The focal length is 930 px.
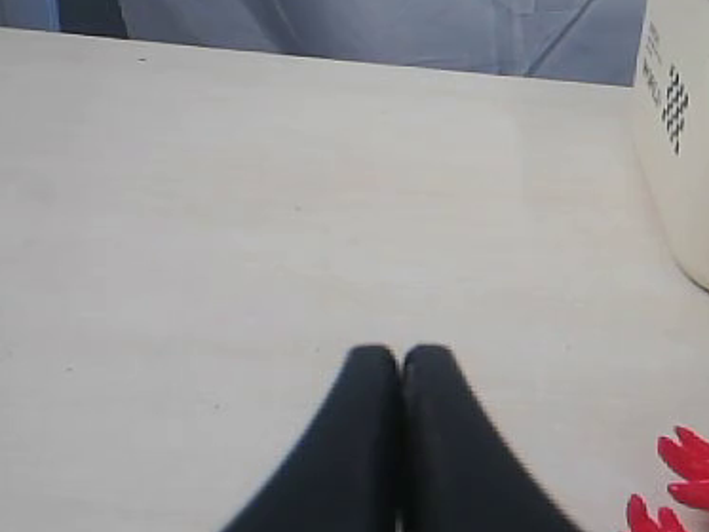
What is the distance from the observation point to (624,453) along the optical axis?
1.257 ft

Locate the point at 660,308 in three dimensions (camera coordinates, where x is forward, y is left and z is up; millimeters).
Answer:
(463, -151, -21)

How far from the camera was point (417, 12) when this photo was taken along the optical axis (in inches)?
32.43

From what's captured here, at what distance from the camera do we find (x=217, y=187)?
20.76 inches

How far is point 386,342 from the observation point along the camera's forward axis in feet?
1.41

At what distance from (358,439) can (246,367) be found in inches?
12.67

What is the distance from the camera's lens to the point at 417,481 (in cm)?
9.2

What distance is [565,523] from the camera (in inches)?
3.17

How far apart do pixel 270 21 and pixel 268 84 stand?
301 millimetres

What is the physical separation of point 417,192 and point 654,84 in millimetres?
147

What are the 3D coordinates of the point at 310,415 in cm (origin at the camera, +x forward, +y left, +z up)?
(39.0, 1.7, -6.0)

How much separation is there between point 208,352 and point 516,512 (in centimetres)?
34.5

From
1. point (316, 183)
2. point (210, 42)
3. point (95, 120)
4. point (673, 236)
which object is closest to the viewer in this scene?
point (673, 236)

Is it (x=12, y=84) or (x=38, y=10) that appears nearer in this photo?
(x=12, y=84)

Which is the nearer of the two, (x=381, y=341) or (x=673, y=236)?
(x=381, y=341)

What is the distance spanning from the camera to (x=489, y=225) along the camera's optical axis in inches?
20.19

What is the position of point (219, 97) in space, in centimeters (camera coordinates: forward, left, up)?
(61.7, 9.0, 11.2)

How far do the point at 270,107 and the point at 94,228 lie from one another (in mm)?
169

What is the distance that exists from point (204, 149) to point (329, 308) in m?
0.17

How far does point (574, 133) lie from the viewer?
61.2cm

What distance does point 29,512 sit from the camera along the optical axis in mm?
346

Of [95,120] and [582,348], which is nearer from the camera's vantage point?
[582,348]

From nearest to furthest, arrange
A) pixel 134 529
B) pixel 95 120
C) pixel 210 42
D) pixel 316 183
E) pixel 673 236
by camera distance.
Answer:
pixel 134 529 < pixel 673 236 < pixel 316 183 < pixel 95 120 < pixel 210 42
